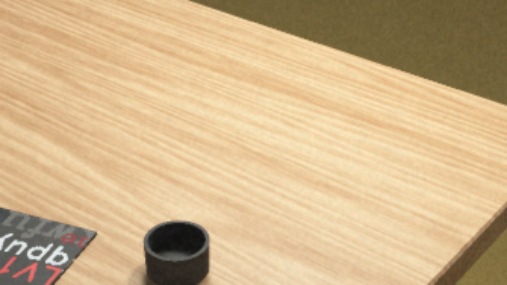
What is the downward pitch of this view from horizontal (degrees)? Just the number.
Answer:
31
